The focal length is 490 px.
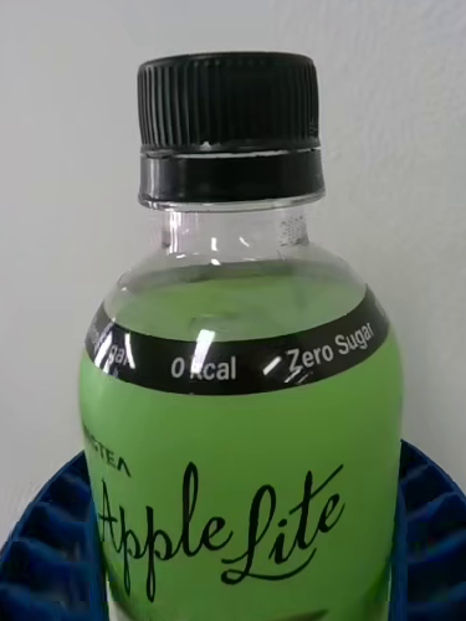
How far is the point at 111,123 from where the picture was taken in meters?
0.316

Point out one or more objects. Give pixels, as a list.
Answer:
- plastic bottle (242, 470)

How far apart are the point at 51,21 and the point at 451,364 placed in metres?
0.329

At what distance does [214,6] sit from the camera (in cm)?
25.9

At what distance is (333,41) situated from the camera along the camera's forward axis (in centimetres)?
24.1

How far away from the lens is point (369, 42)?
0.235 meters

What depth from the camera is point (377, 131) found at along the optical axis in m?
0.251

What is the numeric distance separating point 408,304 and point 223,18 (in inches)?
7.61

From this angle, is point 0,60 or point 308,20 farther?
point 0,60

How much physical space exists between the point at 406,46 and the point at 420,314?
0.145m

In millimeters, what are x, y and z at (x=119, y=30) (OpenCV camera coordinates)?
(-69, -170, 287)

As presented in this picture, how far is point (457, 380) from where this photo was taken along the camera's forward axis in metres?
0.289

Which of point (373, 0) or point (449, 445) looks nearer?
point (373, 0)

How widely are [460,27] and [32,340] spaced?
1.286 ft

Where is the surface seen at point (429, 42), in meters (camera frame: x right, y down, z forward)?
(0.095, -0.129, 0.224)

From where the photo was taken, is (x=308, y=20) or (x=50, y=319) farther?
(x=50, y=319)

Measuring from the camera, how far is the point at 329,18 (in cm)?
23.8

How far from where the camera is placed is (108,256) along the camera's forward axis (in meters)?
0.361
